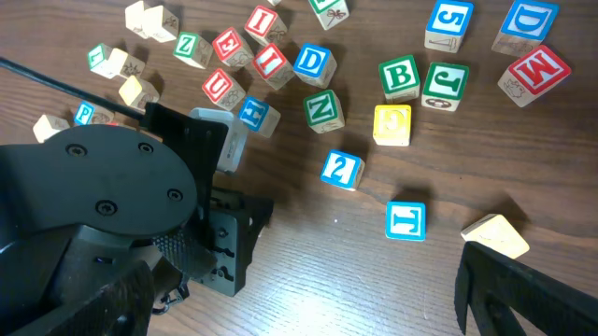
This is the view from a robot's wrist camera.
[request] is the surface at [250, 118] behind the surface at [214, 241] depth-wise
[reply] yes
[request] I'm wondering how far the surface at [214, 241] is from the surface at [527, 160]. (in centimeters)
[reply] 25.8 centimetres
[request] What is the distance between the camera and the surface at [255, 266] in centimeters?
[reply] 31.9 centimetres
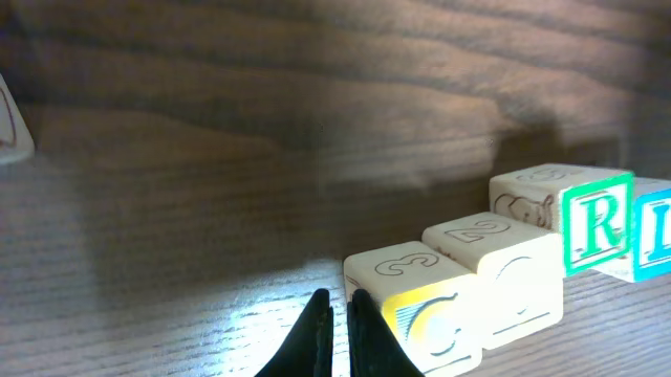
[request] I'm wondering how far the surface at [285, 141] is from the surface at [408, 234]. (in centimeters)
[reply] 5.3 centimetres
[request] What is the distance between the camera and the surface at [103, 113] in centimeters?
[reply] 8.7 centimetres
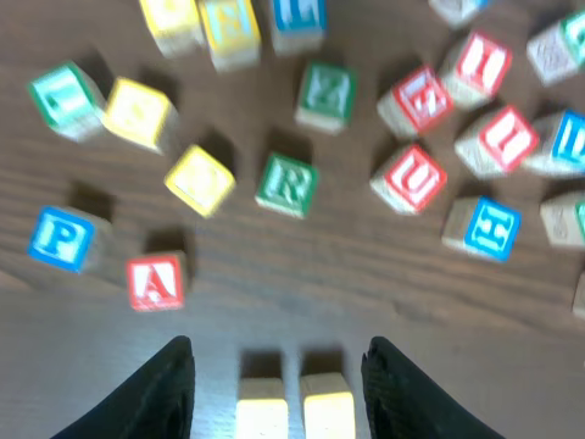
[request] I'm wondering how far the surface at [66, 295] is from the surface at [319, 170]. (in centimeters)
[reply] 18.5 centimetres
[request] What is the distance between the camera and the surface at [96, 314] in centimeters?
[reply] 25.1 centimetres
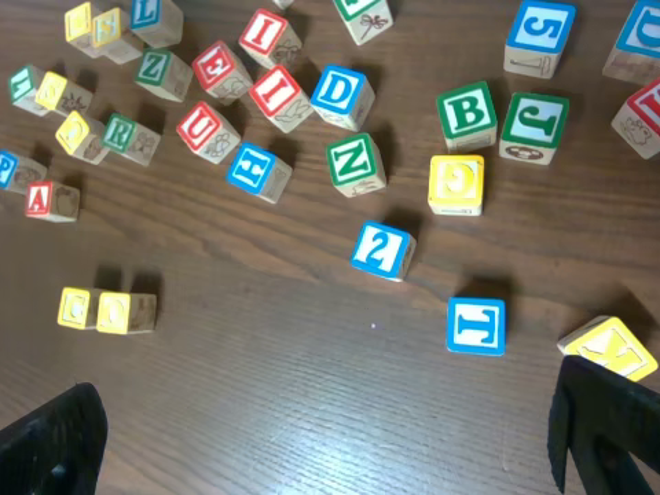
[request] I'm wondering how far the surface at [139, 344] is from the surface at [143, 319]. (in centimeters)
[reply] 2.8 centimetres
[request] What is the distance between the camera and the surface at [305, 414] in centimeters?
[reply] 30.4 centimetres
